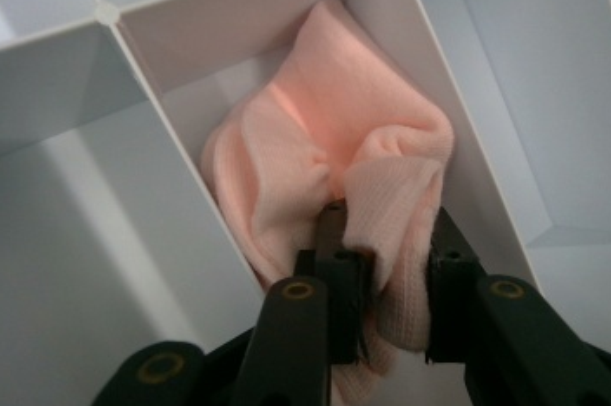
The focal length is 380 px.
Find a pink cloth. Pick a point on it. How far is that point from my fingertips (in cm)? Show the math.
Where the fingertips would meet: pixel (379, 224), depth ~ 11.2 cm
Pink cloth: pixel (339, 134), depth ~ 8.8 cm
Ahead = object depth - fingertip depth = 8.8 - 11.2 = -2.4 cm
Right of the fingertips ~ -1.1 cm
Down from the fingertips ~ -2.2 cm
Distance = sqrt(ahead**2 + right**2 + down**2) = sqrt((-2.4)**2 + (-1.1)**2 + (-2.2)**2) = 3.4 cm
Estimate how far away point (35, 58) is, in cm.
6.5
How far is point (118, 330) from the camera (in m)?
0.11
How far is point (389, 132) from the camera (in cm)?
7.9
